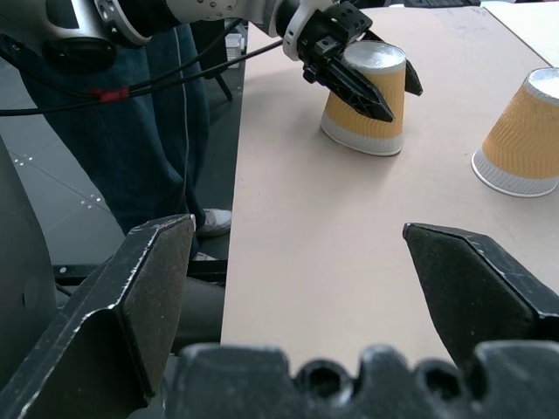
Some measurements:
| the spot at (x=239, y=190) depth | 309 mm. |
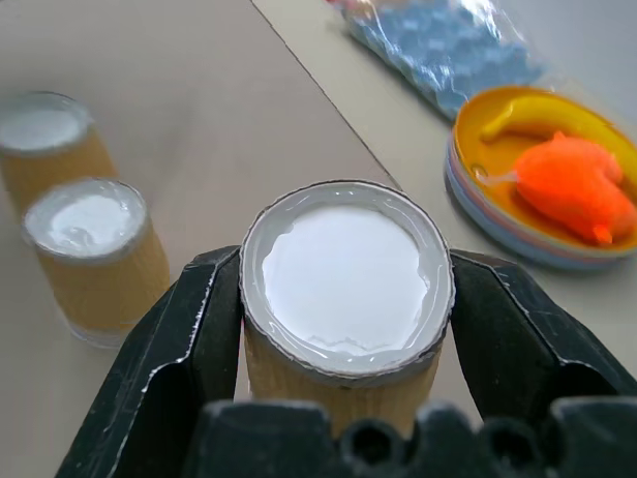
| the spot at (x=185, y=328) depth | 63 mm. |
